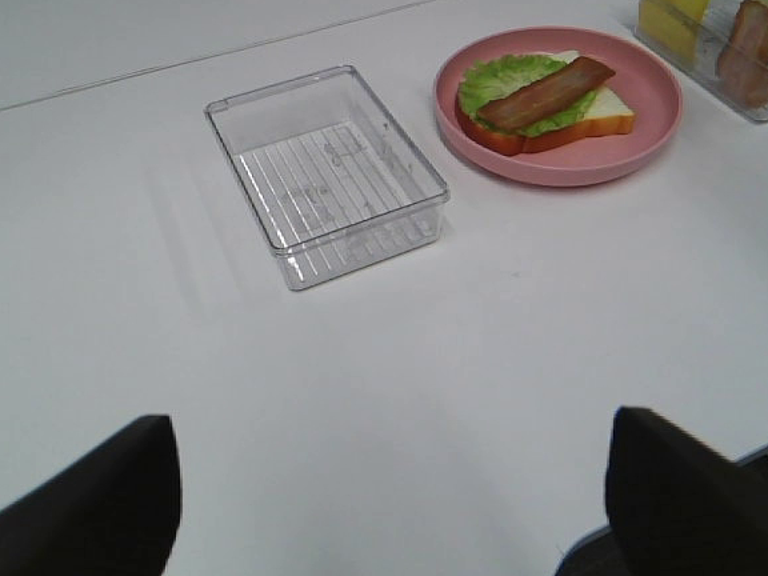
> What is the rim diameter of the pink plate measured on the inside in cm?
19.9 cm
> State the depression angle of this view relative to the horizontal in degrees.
50 deg
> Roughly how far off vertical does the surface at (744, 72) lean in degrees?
13 deg
